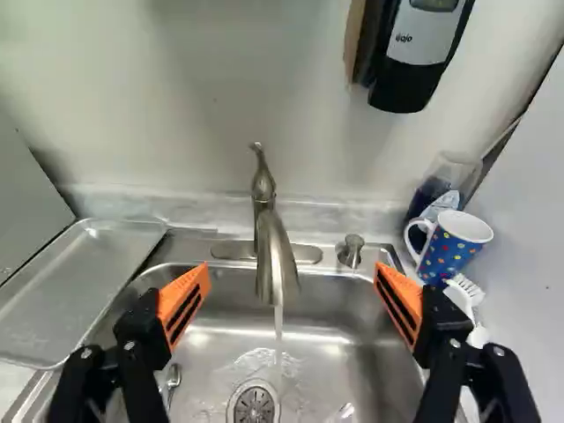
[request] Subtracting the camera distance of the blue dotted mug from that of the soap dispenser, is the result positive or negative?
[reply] negative
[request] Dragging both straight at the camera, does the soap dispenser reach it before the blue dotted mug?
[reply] yes
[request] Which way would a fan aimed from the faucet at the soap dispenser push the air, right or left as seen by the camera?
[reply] right
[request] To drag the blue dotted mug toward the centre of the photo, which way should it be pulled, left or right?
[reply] left
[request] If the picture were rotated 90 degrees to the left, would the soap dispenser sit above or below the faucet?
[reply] above
